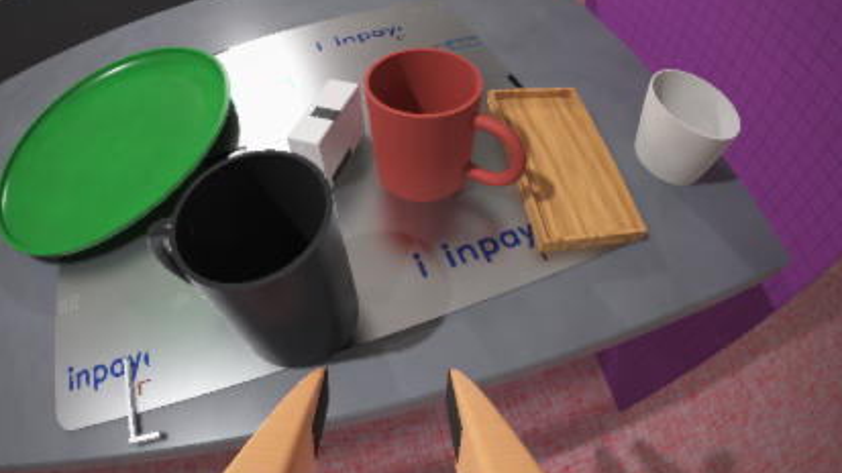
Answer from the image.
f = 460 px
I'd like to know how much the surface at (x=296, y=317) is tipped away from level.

90 deg

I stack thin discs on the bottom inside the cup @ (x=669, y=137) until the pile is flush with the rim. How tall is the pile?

5.5 centimeters

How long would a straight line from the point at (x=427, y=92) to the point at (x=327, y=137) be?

8.2 centimeters

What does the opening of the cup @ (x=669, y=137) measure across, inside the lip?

7.8 centimeters

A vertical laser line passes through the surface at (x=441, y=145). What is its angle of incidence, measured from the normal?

88 deg

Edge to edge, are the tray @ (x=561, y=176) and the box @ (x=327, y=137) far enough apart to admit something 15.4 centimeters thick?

no

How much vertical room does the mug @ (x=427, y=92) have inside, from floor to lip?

7.8 centimeters

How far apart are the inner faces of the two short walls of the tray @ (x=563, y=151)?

14.9 centimeters

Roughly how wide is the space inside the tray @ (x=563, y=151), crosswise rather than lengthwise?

7.4 centimeters

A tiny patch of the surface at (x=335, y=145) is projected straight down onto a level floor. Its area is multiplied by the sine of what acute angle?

0 deg

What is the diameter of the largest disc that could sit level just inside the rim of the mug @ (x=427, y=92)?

6.8 centimeters

